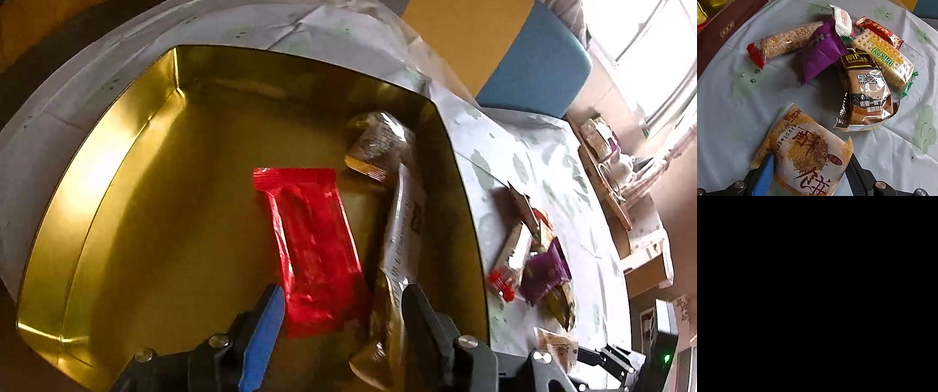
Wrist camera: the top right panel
### Check: the green-lettered cracker pack at pixel [884, 58] nearer than 10cm to camera?
No.

### What distance separates the brown sachet at pixel [868, 91] from the red-foil sweet at pixel [880, 30]? Answer in cm. Roughly is fine.
14cm.

### please estimate depth for the orange pastry pouch at pixel [806, 158]
Answer in cm. Roughly is fine.
10cm.

### Which one is more in the foreground, the white candy at pixel [844, 20] or point [876, 124]?
Point [876, 124].

